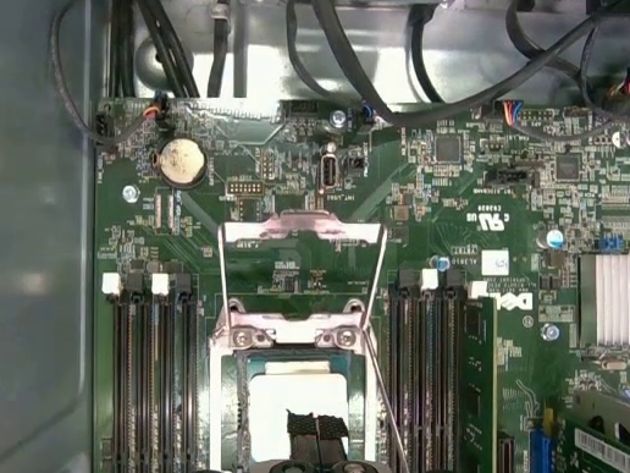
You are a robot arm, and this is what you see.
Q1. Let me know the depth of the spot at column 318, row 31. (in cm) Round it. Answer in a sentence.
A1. The spot at column 318, row 31 appears at a camera distance of 24 centimeters.

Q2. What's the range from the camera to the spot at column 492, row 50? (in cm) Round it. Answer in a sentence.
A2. From the viewpoint of this photo, the spot at column 492, row 50 is 25 centimeters away.

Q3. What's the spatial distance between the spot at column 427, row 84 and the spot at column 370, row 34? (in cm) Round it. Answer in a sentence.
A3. The segment joining the spot at column 427, row 84 and the spot at column 370, row 34 has a length of 4 centimeters.

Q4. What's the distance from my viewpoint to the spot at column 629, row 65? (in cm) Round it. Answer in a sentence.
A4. The distance between the camera and the spot at column 629, row 65 comes out to 26 centimeters.

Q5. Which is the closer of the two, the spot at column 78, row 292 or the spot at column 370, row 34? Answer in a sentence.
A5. Comparing how far the spot at column 78, row 292 and the spot at column 370, row 34 are from the camera, the nearer is the spot at column 78, row 292.

